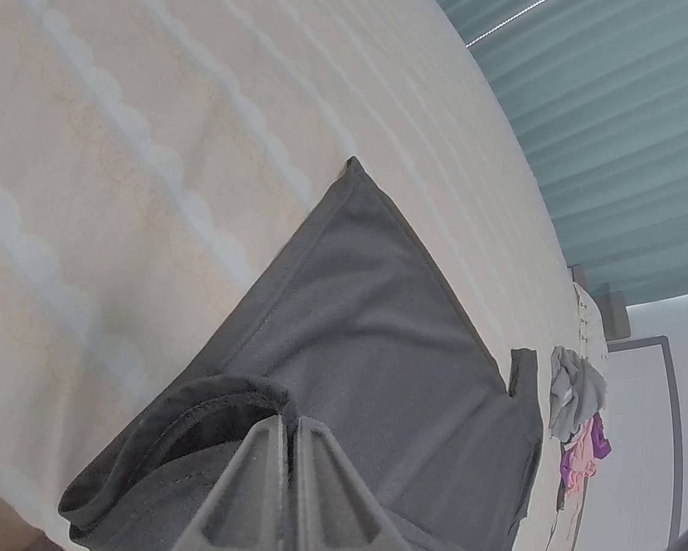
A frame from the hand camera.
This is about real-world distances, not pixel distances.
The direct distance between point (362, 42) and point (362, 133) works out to 0.17 m.
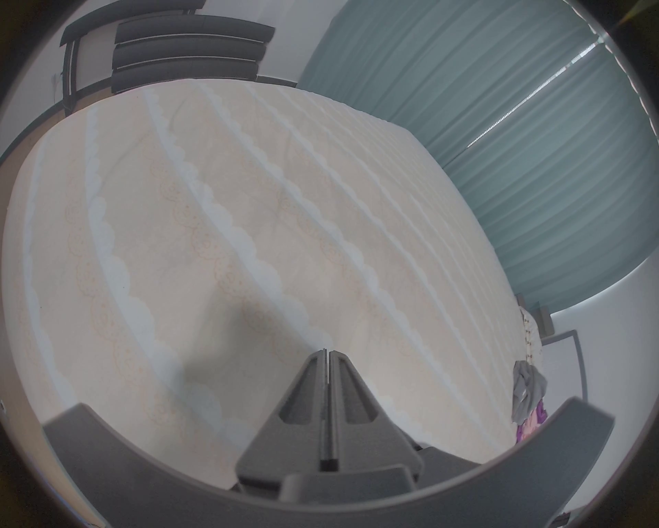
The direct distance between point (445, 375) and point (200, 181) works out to 0.33 m.
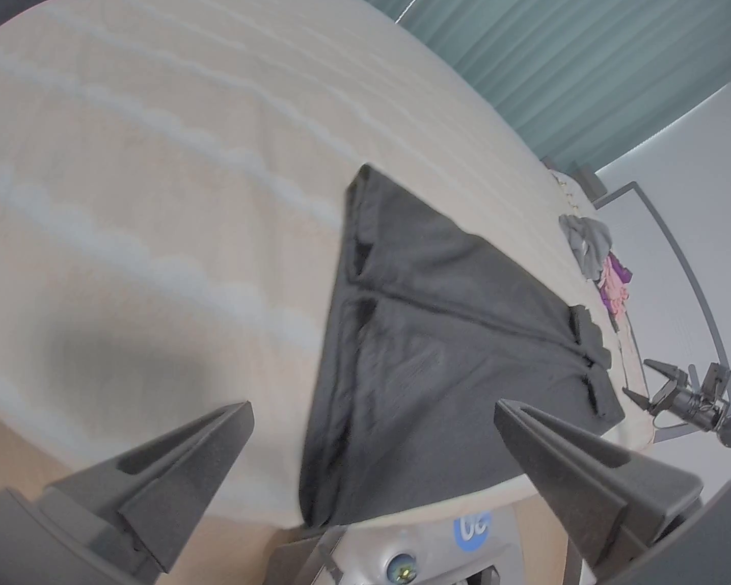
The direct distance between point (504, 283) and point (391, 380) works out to 0.19 m.
